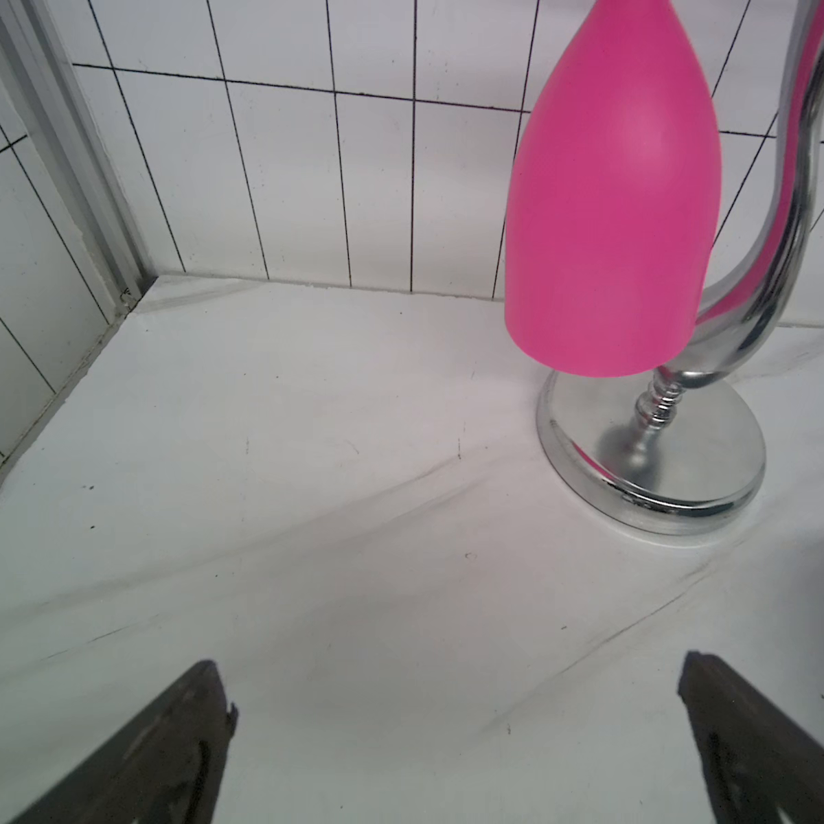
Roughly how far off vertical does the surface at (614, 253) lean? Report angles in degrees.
10
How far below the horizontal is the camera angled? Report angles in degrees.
47
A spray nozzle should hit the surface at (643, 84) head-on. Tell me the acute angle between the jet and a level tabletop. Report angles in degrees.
40
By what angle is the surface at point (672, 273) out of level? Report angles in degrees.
79
